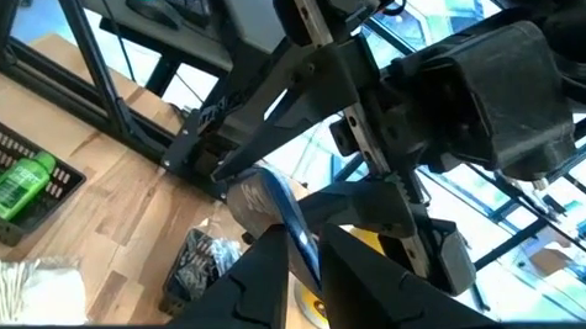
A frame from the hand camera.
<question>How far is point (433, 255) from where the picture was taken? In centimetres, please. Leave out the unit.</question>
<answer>20.7</answer>
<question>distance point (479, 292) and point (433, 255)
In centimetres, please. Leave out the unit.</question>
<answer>326.7</answer>
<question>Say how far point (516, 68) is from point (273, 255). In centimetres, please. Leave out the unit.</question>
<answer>13.0</answer>
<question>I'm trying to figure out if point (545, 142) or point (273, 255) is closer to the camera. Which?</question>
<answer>point (273, 255)</answer>
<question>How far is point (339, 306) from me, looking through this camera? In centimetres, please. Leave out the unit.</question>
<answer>8.5</answer>
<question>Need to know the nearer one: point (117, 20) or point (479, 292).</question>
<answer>point (117, 20)</answer>
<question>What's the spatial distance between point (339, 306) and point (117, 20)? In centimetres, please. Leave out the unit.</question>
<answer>84.9</answer>
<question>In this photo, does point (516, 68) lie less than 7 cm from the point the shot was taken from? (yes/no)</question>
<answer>no</answer>
